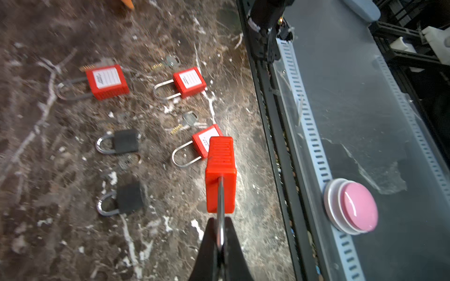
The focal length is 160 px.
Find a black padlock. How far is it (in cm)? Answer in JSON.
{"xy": [125, 143], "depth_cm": 21.9}
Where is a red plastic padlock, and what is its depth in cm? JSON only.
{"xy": [221, 167], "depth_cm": 10.2}
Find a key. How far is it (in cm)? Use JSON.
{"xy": [189, 120], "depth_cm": 26.6}
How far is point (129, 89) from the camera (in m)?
0.256
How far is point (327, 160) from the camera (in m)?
0.317
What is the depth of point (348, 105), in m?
0.390
